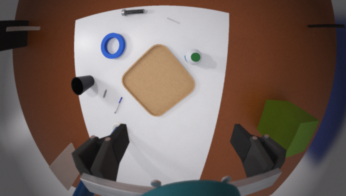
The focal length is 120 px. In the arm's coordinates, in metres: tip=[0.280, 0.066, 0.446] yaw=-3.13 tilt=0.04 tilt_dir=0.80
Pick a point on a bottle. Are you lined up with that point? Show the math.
Bottle: pixel (193, 56)
Spot straight below the gripper: (177, 72)
Gap right in the picture ≈ 0.048 m
Gap up in the picture ≈ 0.070 m
Picture right, in the arm's axes = (cos(yaw), sin(yaw)) = (cos(-3.13), sin(-3.13)) = (-1.000, -0.012)
Picture up, in the arm's axes = (-sin(yaw), cos(yaw)) = (0.012, -1.000)
Move = gap right × picture right + gap up × picture up = 0.048 × (-1.000, -0.012) + 0.070 × (0.012, -1.000) = (-0.047, -0.071) m
Goal = tip + move = (0.280, 0.066) + (-0.047, -0.071) = (0.233, -0.005) m
Length of the move = √((-0.047)² + (-0.071)²) = 0.085 m
Lined up (within 0.02 m)? 0.085 ≥ 0.02, so no
